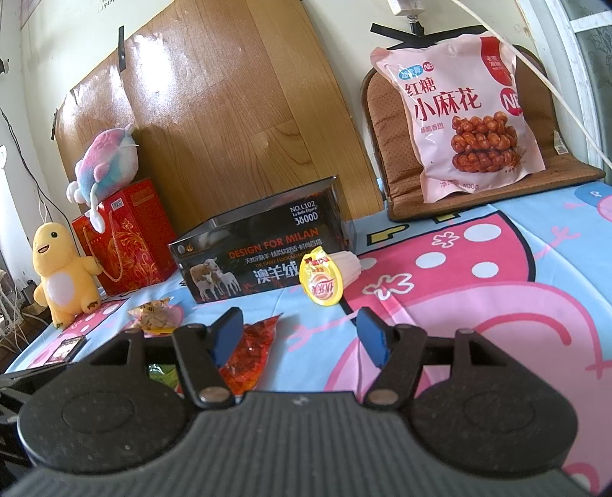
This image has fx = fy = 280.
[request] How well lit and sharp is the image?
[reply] The scene is well lit and mostly sharp, with a bright reflection on the wooden board.
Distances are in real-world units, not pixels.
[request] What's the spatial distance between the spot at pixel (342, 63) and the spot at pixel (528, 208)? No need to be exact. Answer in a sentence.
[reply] My estimate is 348 mm.
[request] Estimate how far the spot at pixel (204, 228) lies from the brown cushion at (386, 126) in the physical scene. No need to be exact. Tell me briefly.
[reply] 316 mm
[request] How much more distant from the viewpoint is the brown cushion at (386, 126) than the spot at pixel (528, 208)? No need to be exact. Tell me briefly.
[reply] Just about 172 mm.
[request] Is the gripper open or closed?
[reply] Open
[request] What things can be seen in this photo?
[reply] A yellow plush toy, a pastel plush toy, a red gift box or bag, a black box, a small cup with a yellow lid, several snack packets, a pink snack bag, a brown cushioned seat, a wooden board, a phone-like object and a colourful cloth are in view, along with the gripper.
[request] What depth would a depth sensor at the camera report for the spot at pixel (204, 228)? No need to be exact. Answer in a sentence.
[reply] I'd say 378 mm.
